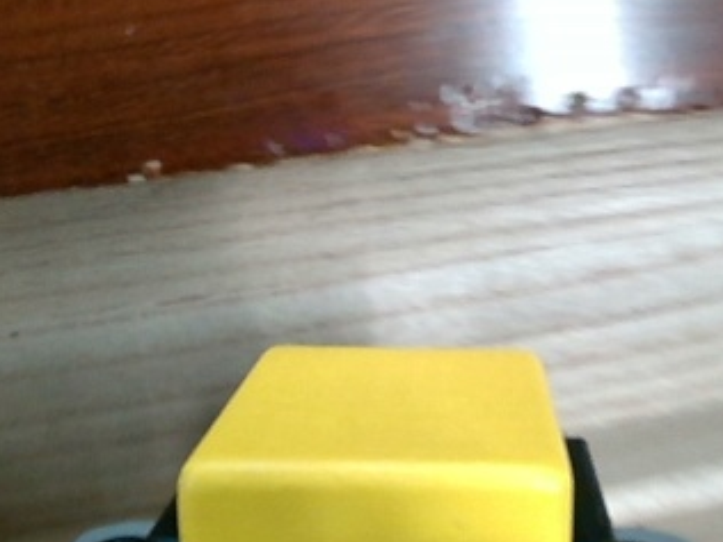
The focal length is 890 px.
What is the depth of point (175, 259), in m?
0.236
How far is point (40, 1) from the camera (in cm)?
14.7
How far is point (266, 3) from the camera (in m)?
0.152
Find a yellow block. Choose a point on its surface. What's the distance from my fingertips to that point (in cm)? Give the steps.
Where the fingertips would meet: pixel (405, 485), depth ≈ 16.4 cm
Yellow block: pixel (374, 497), depth ≈ 11.9 cm
Ahead = object depth - fingertip depth = 11.9 - 16.4 = -4.5 cm
Right of the fingertips ≈ -0.1 cm
Down from the fingertips ≈ -1.5 cm
Straight-line distance = √(ahead² + right² + down²) = √((-4.5)² + (-0.1)² + (-1.5)²) = 4.7 cm
